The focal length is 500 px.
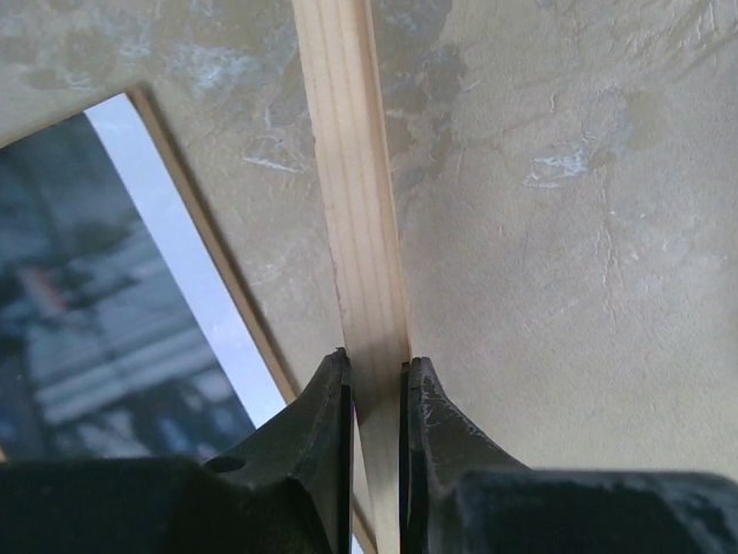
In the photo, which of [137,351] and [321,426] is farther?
[137,351]

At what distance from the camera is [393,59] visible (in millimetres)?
177

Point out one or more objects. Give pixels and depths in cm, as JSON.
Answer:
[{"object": "wooden strip", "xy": [359, 173], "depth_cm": 12.0}]

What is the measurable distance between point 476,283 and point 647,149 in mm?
82

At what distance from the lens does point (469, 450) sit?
0.08 metres

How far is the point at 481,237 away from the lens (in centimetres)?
19.1

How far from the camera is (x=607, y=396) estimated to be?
0.21 meters

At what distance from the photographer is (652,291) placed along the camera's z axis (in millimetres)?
193

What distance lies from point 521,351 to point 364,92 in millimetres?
131

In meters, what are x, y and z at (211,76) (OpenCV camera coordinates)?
(-0.056, -0.072, 0.182)

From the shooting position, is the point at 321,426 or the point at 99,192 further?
the point at 99,192

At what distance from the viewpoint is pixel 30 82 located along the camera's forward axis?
18.7 cm

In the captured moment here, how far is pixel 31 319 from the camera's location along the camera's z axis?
0.21 m

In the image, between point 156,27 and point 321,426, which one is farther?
point 156,27

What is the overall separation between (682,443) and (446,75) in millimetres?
189

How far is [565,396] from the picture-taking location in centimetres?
20.7

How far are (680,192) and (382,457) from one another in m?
0.15

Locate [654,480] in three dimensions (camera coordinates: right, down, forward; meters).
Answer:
(0.019, 0.013, 0.031)
